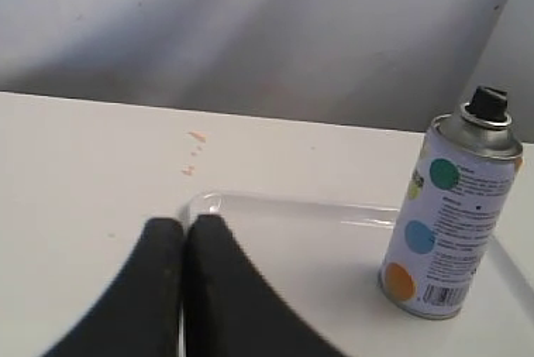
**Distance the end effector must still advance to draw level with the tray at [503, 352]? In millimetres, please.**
295 millimetres

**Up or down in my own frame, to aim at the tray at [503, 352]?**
down

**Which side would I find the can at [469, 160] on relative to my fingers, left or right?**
right

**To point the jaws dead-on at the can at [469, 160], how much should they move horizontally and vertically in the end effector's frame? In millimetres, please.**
right 188 millimetres, down 121 millimetres

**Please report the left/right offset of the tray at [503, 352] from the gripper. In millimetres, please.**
right 222 millimetres

